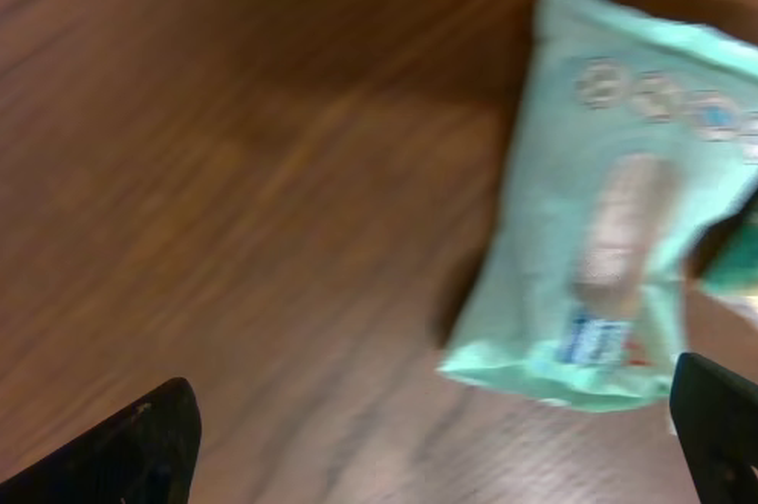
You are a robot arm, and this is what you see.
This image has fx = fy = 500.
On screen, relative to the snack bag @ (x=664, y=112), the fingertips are lower.
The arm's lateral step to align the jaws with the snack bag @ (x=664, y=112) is 6.8 cm to the right.
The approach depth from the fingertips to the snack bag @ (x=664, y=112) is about 6.7 cm.
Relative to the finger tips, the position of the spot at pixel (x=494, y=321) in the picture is higher.
